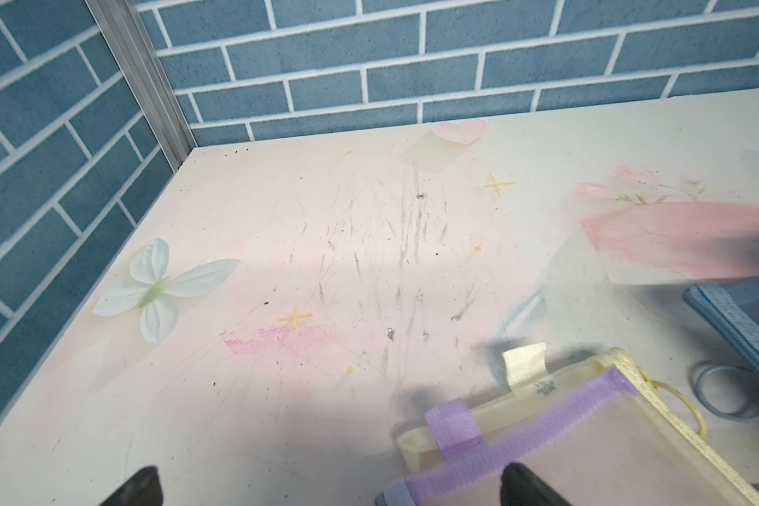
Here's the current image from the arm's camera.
- Should you shift left or right to be lined up with the purple-trimmed pouch at (595, 477)?
- Right, no doubt.
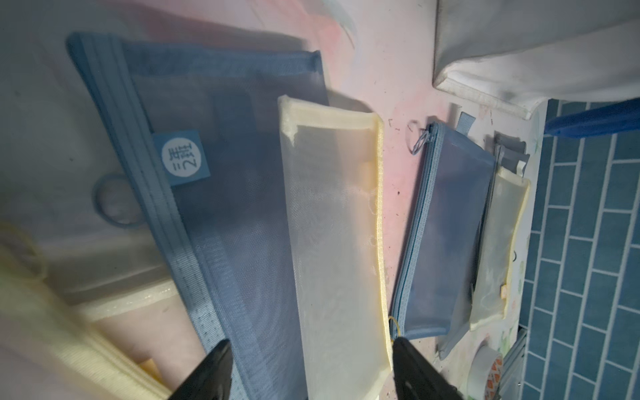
- Should you shift left or right to be lined up with the blue pouch at (225, 194)?
- Left, no doubt.
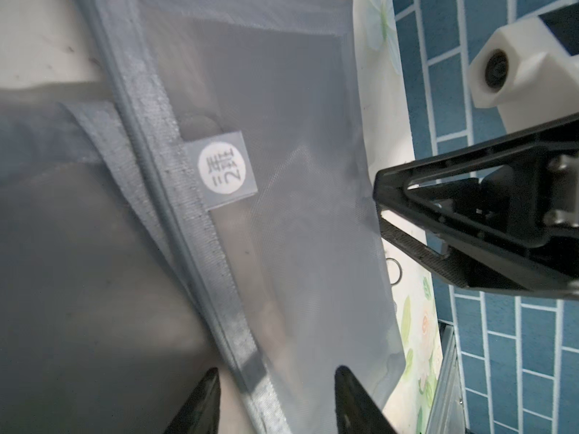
- Should you shift left or right to be lined up with the round white label at (226, 174)?
- Left, no doubt.
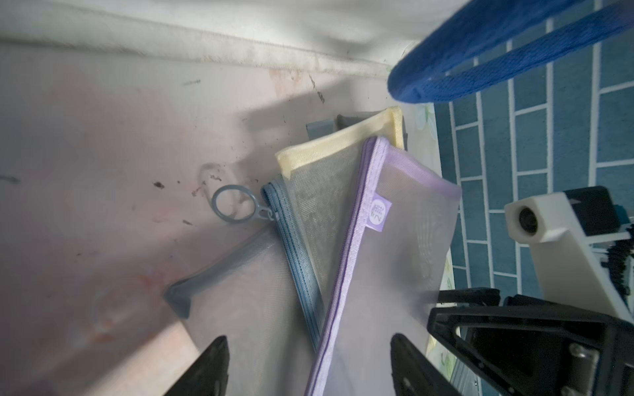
- Should you shift left or right to be lined up with the canvas bag at (205, 31)?
- Left, no doubt.
